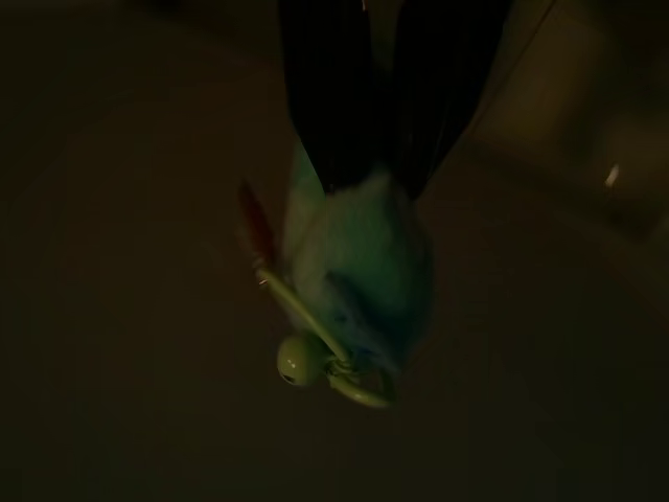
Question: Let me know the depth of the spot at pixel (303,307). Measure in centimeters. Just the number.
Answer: 8.8

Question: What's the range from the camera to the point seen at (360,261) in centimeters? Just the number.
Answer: 9.0

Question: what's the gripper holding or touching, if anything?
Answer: a soft-looking teal object

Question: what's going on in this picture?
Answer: in a very dim scene, two dark gripper fingers are at the top with a soft-looking teal object between their tips, and it has a yellow-green cord and a round bead on it.

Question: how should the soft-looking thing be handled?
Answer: gently, without snagging the cord

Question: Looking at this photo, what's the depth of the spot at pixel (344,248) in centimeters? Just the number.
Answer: 8.7

